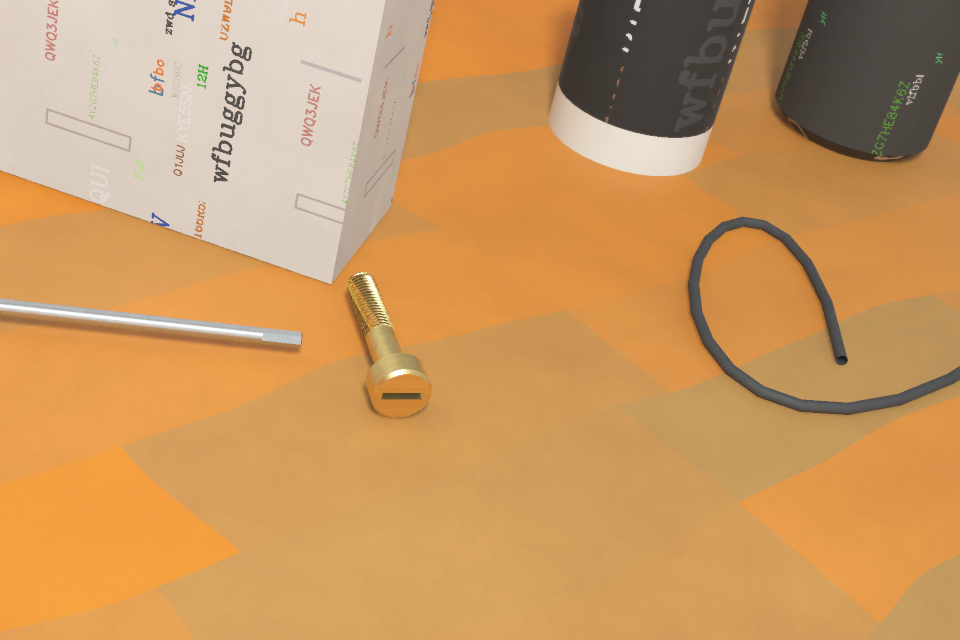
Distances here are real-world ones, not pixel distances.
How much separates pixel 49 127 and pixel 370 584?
6.78 inches

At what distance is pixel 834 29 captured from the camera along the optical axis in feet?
1.763

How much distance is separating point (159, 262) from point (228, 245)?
0.068 ft

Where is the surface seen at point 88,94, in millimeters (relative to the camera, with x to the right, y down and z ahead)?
(-106, -61, 398)

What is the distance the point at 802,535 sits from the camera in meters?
0.361

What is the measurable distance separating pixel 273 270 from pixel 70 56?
0.257 feet

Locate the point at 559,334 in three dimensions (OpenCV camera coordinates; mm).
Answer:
(22, 4, 412)

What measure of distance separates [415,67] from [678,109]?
0.114 metres

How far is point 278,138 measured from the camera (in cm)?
38.9

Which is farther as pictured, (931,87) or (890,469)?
(931,87)

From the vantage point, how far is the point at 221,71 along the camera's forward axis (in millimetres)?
383

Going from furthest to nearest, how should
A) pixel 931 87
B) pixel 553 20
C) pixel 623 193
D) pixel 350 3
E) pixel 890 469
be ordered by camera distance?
pixel 553 20 → pixel 931 87 → pixel 623 193 → pixel 890 469 → pixel 350 3

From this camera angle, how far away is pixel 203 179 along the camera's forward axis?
401 mm

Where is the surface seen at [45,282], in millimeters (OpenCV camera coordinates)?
(-112, -10, 380)

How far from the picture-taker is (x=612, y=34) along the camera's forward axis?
0.486 metres

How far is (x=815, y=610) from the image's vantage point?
0.339 m

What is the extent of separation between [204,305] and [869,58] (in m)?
0.274

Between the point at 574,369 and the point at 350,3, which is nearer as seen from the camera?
the point at 350,3

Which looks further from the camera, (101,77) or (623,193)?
(623,193)

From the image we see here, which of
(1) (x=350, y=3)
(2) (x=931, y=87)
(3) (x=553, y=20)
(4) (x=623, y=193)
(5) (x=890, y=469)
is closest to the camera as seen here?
(1) (x=350, y=3)

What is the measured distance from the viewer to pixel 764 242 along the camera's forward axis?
48.5cm

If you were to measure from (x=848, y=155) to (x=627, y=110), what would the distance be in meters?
0.110

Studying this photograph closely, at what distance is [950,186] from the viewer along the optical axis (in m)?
0.556
